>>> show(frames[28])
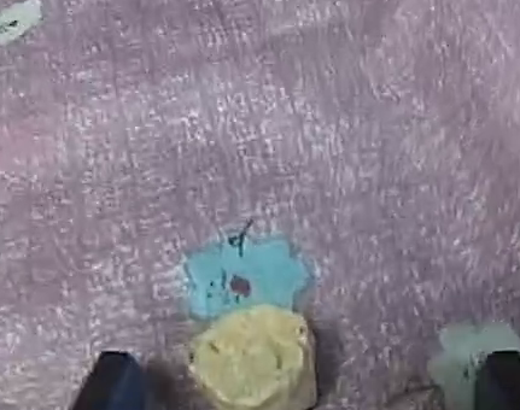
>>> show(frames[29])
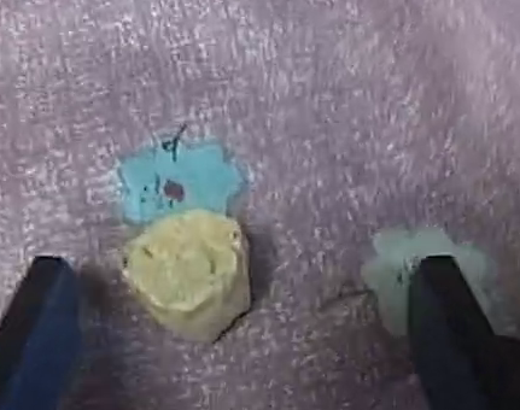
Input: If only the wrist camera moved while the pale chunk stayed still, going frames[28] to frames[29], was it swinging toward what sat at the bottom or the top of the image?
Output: the bottom
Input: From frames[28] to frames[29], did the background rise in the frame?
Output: yes
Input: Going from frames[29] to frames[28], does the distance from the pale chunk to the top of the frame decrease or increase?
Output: increase
